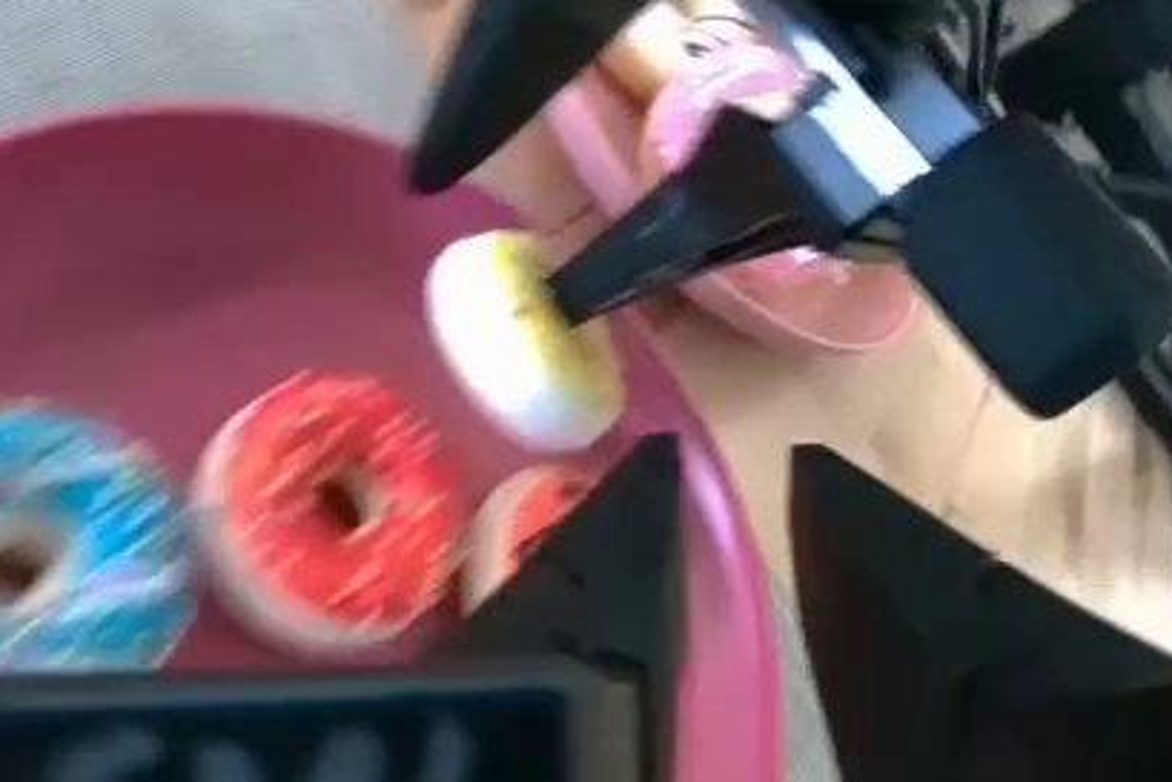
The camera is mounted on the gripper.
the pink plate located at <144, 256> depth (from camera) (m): 0.18
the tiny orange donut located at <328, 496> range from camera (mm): 169
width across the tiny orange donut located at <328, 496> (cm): 5
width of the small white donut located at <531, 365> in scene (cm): 2
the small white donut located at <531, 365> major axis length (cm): 5
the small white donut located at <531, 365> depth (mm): 171
